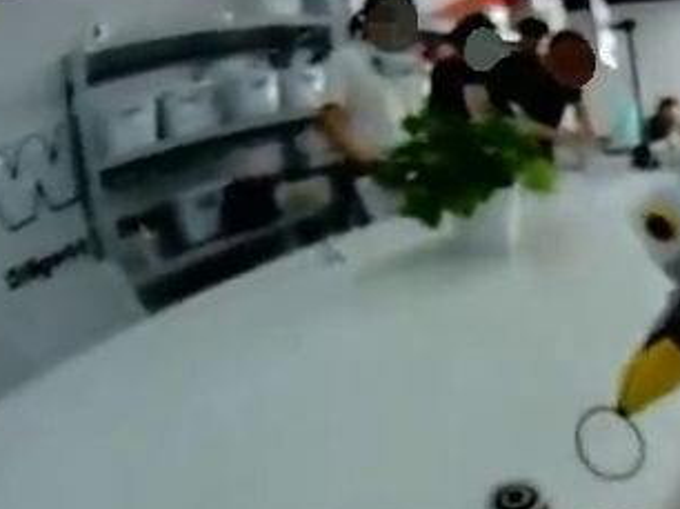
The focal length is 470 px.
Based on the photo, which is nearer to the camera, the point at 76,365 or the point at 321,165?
the point at 76,365

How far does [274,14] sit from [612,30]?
67.17 inches

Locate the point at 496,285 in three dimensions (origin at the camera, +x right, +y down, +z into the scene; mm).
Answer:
(254, 49, 738)

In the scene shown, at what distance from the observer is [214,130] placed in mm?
2189

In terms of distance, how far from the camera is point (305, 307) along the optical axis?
2.849 ft

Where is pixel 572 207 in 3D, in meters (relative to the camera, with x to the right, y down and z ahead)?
(0.621, -0.143, 1.173)

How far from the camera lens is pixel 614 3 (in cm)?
420.3

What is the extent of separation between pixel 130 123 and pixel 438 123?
159.8 cm

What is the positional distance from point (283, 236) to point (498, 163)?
214.4cm

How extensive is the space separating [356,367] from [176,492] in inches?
10.76

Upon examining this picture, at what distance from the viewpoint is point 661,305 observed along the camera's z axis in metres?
0.523

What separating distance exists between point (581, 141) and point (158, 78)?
2343 mm

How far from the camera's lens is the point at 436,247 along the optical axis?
1058mm

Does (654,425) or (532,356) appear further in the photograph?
(532,356)

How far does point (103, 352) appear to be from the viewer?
3.185 ft

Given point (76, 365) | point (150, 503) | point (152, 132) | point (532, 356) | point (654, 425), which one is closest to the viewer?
point (654, 425)

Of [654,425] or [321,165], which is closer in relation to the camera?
[654,425]

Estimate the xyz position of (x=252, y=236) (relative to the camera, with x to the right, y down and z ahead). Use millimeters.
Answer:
(-454, -99, 2402)

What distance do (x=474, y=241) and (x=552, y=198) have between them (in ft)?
1.811

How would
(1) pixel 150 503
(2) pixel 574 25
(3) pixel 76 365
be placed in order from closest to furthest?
(1) pixel 150 503, (3) pixel 76 365, (2) pixel 574 25

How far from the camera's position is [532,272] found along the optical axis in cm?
76.0

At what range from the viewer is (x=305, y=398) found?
1.777 feet

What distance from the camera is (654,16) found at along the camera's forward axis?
390.2 cm
